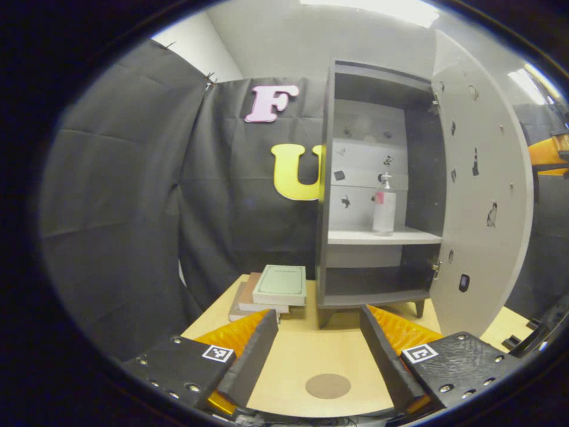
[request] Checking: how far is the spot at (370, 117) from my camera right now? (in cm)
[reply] 69.6 centimetres
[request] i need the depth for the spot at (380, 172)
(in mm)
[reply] 706 millimetres
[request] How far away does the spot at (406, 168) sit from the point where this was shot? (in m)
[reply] 0.684 metres
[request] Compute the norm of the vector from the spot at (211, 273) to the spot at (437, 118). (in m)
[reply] 1.319 metres
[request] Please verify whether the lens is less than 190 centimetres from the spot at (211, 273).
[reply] yes
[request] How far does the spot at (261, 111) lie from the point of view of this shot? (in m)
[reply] 0.979 metres
